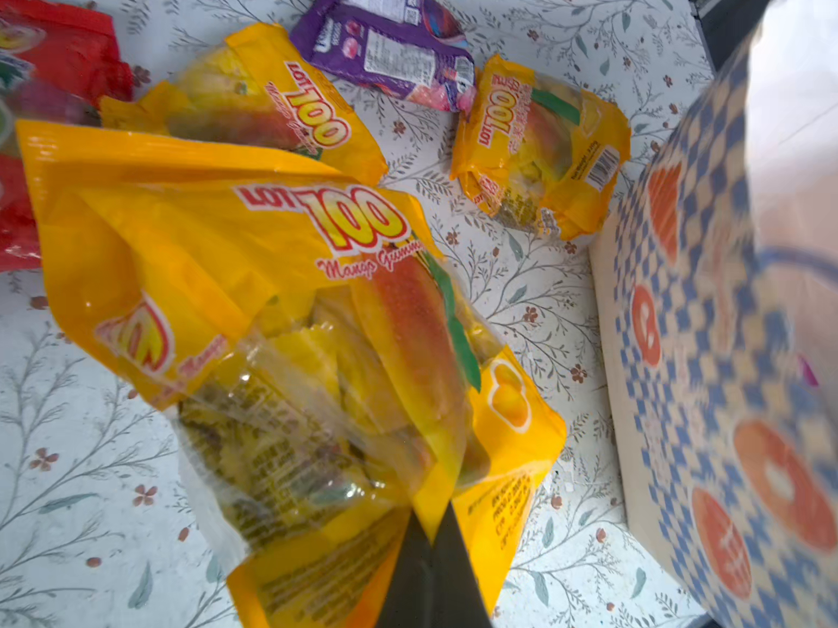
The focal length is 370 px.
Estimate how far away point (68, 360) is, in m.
0.246
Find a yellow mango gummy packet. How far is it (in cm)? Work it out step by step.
Pixel: (541, 152)
Endpoints: (460, 123), (614, 185)
Size in the image = √((614 - 460)² + (185 - 123)²) = 166 px
Actual size ≈ 16.8 cm
Distance = focal length × actual size / size in the image = 370 × 16.8 / 166 = 37.4 cm
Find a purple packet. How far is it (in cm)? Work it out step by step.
Pixel: (377, 35)
Endpoints: (309, 9), (473, 66)
Size in the image = √((473 - 309)² + (66 - 9)²) = 174 px
Actual size ≈ 14.4 cm
Distance = focal length × actual size / size in the image = 370 × 14.4 / 174 = 30.6 cm
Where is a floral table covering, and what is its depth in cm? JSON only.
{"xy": [55, 537], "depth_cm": 22.9}
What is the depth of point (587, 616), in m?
0.329
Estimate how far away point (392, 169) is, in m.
0.347
